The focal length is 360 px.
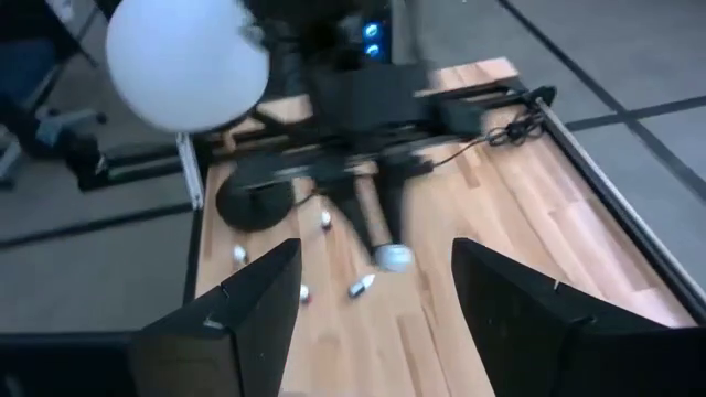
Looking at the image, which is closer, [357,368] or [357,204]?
[357,204]

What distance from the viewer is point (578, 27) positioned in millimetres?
2545

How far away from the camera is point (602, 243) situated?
23.04 inches

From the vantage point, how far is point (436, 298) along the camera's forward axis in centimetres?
55.9

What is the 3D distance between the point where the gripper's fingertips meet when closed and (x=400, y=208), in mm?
151

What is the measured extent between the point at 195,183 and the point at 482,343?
2.352ft

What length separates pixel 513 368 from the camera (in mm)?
80

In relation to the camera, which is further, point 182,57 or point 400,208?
point 182,57

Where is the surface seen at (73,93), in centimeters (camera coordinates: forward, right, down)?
(257.4, -201.6, -74.7)

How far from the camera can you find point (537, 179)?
67.9cm

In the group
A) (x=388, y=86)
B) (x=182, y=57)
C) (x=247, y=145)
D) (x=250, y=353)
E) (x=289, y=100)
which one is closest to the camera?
(x=250, y=353)

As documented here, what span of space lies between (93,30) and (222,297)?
400.1 centimetres

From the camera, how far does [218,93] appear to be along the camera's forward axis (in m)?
0.46

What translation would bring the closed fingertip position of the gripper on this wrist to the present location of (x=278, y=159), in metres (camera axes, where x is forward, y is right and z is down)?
(0.136, -0.060, -0.044)

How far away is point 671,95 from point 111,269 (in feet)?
10.11

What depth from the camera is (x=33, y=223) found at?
1.85 meters

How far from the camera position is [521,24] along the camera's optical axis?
264.5cm

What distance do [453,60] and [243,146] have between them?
206.2cm

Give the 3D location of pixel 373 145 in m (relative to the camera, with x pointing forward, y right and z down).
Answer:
(0.248, 0.015, -0.035)

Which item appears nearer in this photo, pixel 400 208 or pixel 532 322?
pixel 532 322

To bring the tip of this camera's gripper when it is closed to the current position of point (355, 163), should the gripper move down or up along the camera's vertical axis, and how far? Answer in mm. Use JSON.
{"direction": "up", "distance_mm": 41}

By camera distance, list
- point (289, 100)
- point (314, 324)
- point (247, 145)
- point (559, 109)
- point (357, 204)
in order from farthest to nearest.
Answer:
point (559, 109), point (289, 100), point (247, 145), point (314, 324), point (357, 204)

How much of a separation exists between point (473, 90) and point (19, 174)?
8.493ft

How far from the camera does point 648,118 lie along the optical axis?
1.94m

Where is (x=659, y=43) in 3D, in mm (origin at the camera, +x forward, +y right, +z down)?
(2330, 2017, -1001)

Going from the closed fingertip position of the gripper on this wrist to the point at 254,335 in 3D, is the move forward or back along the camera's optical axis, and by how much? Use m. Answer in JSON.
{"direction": "back", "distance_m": 0.044}

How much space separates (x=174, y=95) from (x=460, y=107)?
1.179ft
